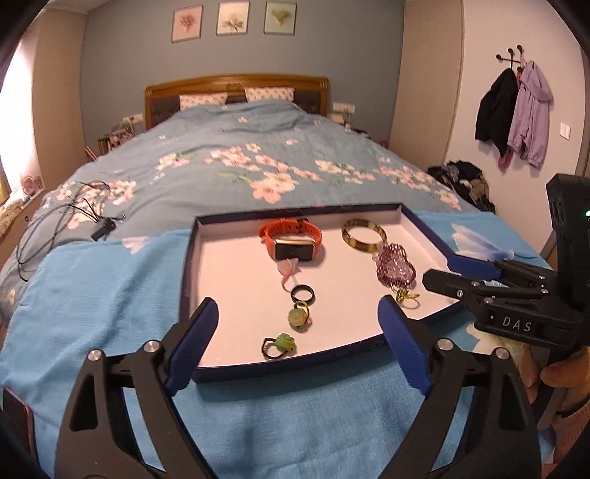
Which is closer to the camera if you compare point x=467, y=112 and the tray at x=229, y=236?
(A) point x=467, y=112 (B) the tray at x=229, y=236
B
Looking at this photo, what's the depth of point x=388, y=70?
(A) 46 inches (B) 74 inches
B
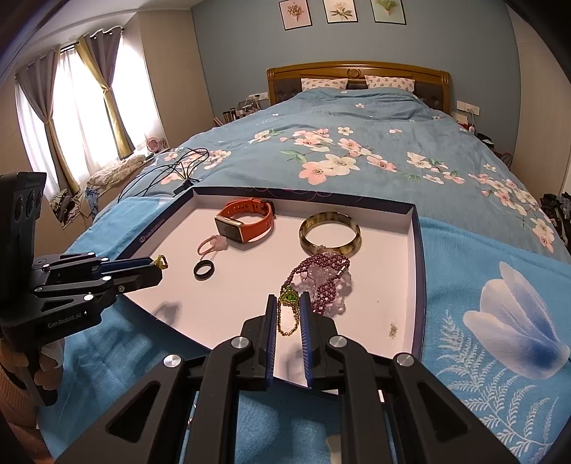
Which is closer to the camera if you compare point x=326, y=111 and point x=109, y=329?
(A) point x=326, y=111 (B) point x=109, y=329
B
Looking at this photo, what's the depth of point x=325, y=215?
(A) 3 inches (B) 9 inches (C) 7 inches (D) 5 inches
B
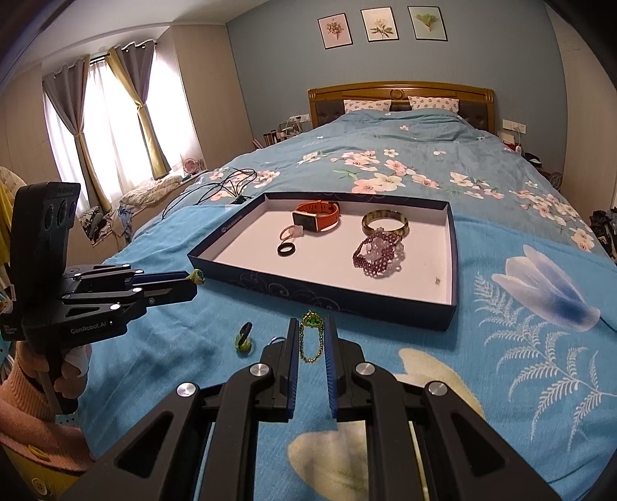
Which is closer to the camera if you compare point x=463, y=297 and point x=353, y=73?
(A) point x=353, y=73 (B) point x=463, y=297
B
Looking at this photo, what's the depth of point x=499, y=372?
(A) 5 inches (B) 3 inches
A
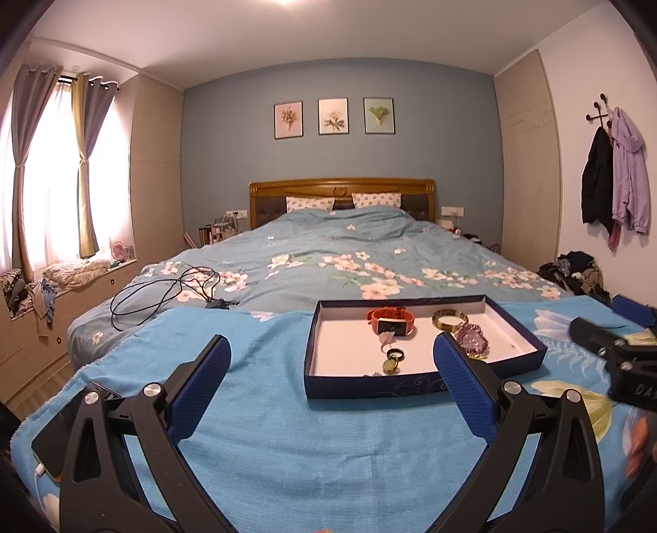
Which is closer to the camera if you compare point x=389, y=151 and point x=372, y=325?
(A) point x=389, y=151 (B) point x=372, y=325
B
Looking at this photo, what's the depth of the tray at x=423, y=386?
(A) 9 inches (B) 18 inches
A
